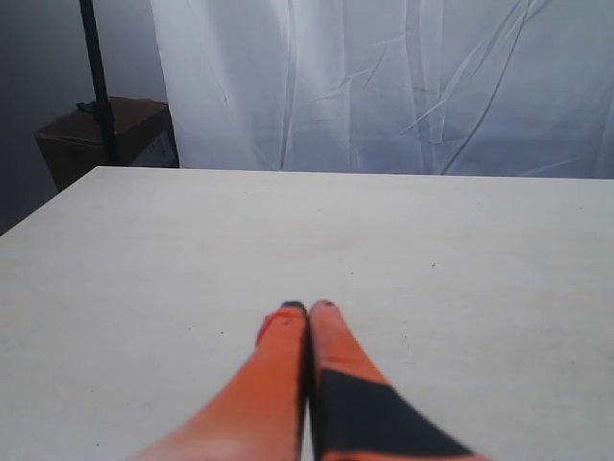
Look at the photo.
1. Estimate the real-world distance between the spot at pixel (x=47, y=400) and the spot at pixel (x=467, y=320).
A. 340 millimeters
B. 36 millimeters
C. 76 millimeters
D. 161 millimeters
A.
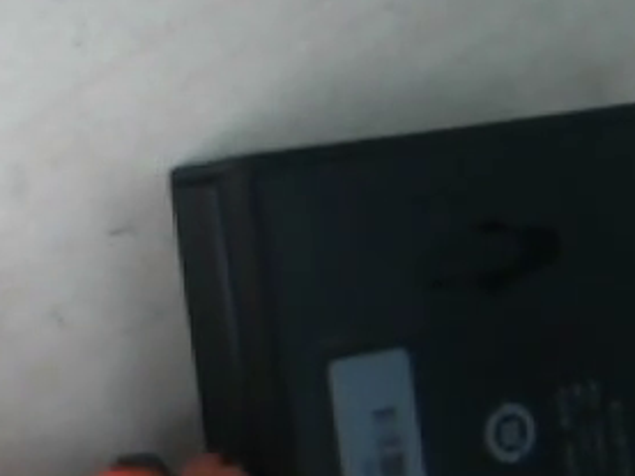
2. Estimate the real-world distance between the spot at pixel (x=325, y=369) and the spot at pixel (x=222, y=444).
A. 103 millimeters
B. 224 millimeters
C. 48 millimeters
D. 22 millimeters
D.
